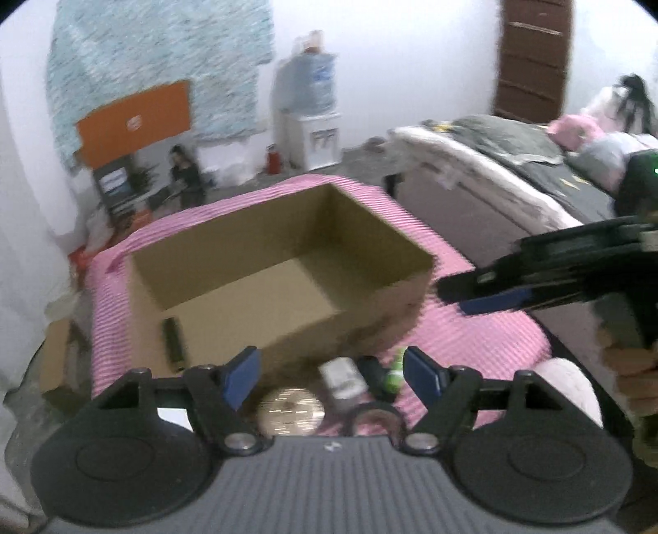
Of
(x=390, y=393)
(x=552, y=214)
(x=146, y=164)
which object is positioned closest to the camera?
(x=390, y=393)

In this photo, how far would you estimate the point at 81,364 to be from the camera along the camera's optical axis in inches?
32.55

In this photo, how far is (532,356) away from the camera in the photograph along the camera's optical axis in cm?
35.4

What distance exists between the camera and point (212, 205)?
2.042ft

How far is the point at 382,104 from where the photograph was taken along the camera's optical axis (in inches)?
79.64

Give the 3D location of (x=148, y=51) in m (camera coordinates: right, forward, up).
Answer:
(-1.048, 1.133, 1.299)

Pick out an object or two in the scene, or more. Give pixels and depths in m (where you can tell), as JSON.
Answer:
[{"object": "gold disc", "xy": [291, 411], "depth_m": 0.277}, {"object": "white charger", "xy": [343, 377], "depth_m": 0.300}, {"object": "black cylinder", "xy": [173, 339], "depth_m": 0.371}, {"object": "green tube", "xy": [395, 372]}, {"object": "box", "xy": [350, 325], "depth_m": 0.308}]

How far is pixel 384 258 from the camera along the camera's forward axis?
15.92 inches

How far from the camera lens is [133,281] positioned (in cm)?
33.7

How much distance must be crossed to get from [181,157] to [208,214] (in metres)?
0.741

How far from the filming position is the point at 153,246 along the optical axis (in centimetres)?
37.0

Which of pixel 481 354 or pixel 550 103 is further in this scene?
pixel 550 103

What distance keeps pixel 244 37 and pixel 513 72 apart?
8.184 ft

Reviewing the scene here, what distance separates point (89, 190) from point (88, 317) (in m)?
0.939

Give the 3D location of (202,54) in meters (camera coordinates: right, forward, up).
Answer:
(-0.759, 1.312, 1.319)

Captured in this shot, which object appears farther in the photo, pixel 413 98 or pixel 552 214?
pixel 413 98

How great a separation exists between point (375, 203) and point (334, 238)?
0.172m

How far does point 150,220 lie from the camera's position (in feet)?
3.910
